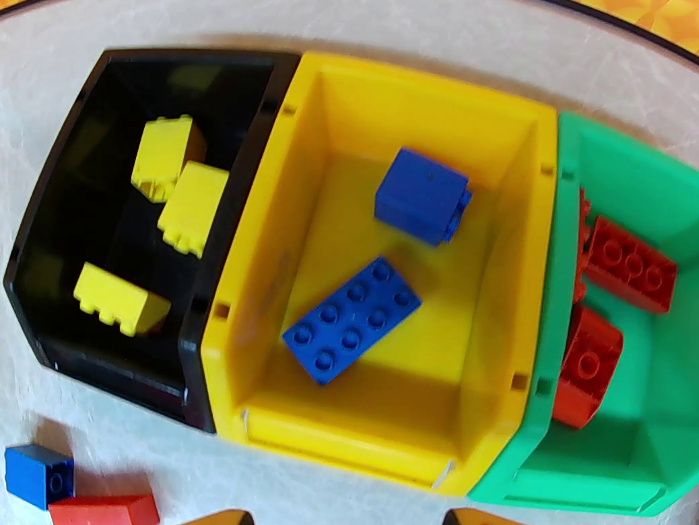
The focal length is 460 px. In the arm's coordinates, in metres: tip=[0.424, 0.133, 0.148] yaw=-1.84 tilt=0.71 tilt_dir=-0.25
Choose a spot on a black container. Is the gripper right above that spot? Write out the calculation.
Black container: at (105, 367)
Spot straight below the gripper: (348, 460)
Gap right in the picture ~ -0.119 m
Gap up in the picture ~ 0.039 m
Picture right, in the arm's axes = (cos(yaw), sin(yaw)) = (cos(-1.84), sin(-1.84)) = (-0.266, -0.964)
Picture up, in the arm's axes = (-sin(yaw), cos(yaw)) = (0.964, -0.266)
Move = gap right * picture right + gap up * picture up = -0.119 * (-0.266, -0.964) + 0.039 * (0.964, -0.266) = (0.069, 0.104) m
New position = tip + move = (0.424, 0.133) + (0.069, 0.104) = (0.493, 0.237) m
Length of the move = sqrt(0.069**2 + 0.104**2) = 0.125 m
Lined up (within 0.02 m)? 0.125 >= 0.02, so no
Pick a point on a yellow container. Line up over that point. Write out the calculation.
Yellow container: at (374, 441)
Spot straight below the gripper: (348, 460)
Gap right in the picture ~ 0.011 m
Gap up in the picture ~ 0.009 m
Picture right, in the arm's axes = (cos(yaw), sin(yaw)) = (cos(-1.84), sin(-1.84)) = (-0.266, -0.964)
Picture up, in the arm's axes = (-sin(yaw), cos(yaw)) = (0.964, -0.266)
Move = gap right * picture right + gap up * picture up = 0.011 * (-0.266, -0.964) + 0.009 * (0.964, -0.266) = (0.006, -0.013) m
New position = tip + move = (0.424, 0.133) + (0.006, -0.013) = (0.430, 0.120) m
Length of the move = sqrt(0.006**2 + (-0.013)**2) = 0.014 m
Lined up to begin with (within 0.02 m)? 0.014 < 0.02, so yes
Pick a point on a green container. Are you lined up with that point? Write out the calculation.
Green container: at (697, 461)
Spot straight below the gripper: (348, 460)
Gap right in the picture ~ 0.169 m
Gap up in the picture ~ -0.020 m
Picture right, in the arm's axes = (cos(yaw), sin(yaw)) = (cos(-1.84), sin(-1.84)) = (-0.266, -0.964)
Picture up, in the arm's axes = (-sin(yaw), cos(yaw)) = (0.964, -0.266)
Move = gap right * picture right + gap up * picture up = 0.169 * (-0.266, -0.964) + (-0.020) * (0.964, -0.266) = (-0.064, -0.158) m
New position = tip + move = (0.424, 0.133) + (-0.064, -0.158) = (0.360, -0.025) m
Length of the move = sqrt((-0.064)**2 + (-0.158)**2) = 0.170 m
Lined up (within 0.02 m)? 0.170 >= 0.02, so no
